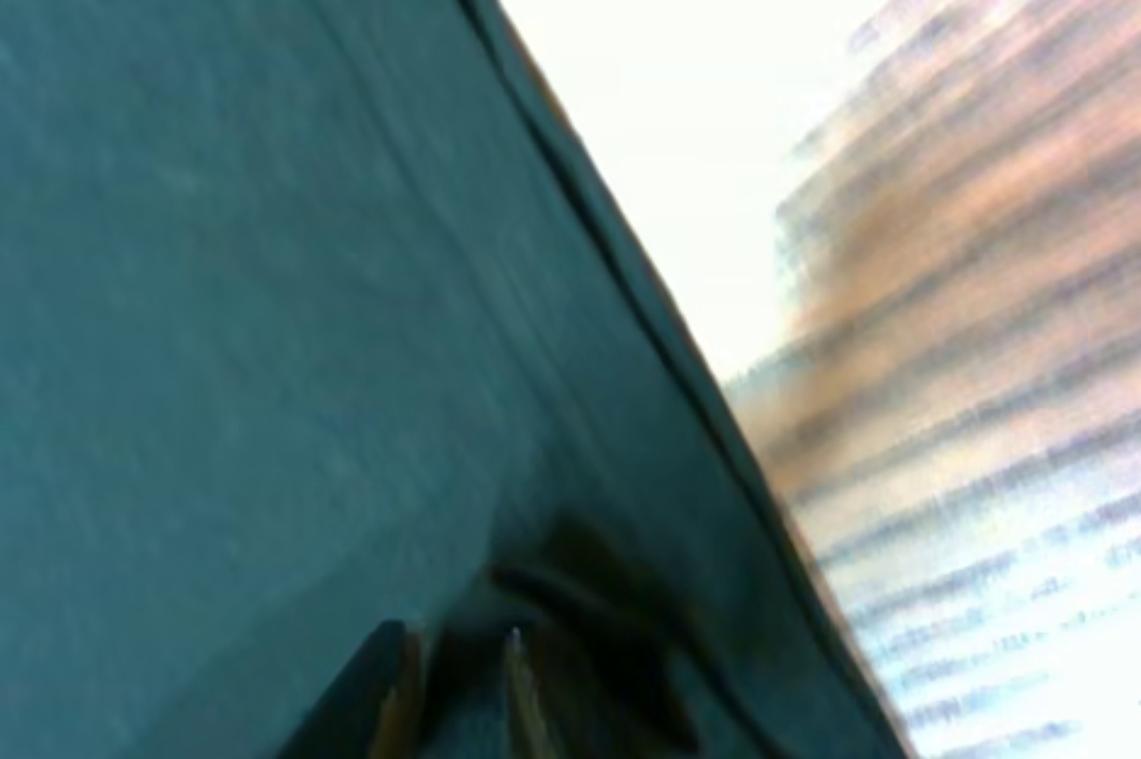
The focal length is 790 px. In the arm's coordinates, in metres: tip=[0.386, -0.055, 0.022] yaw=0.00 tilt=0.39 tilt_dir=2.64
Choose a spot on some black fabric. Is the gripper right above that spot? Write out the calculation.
Black fabric: at (186, 334)
Spot straight below the gripper: (523, 559)
Gap right in the image ≈ -0.060 m
Gap up in the image ≈ 0.031 m
Image right, in the arm's axes = (cos(yaw), sin(yaw)) = (cos(0.00), sin(0.00)) = (1.000, 0.000)
Image up, in the arm's axes = (-sin(yaw), cos(yaw)) = (0.000, 1.000)
Move = gap right × image right + gap up × image up = -0.060 × (1.000, 0.000) + 0.031 × (0.000, 1.000) = (-0.060, 0.031) m
Goal = tip + move = (0.386, -0.055) + (-0.060, 0.031) = (0.326, -0.024) m
Length of the move = √((-0.060)² + 0.031²) = 0.068 m
Lined up (within 0.02 m)? 0.068 ≥ 0.02, so no
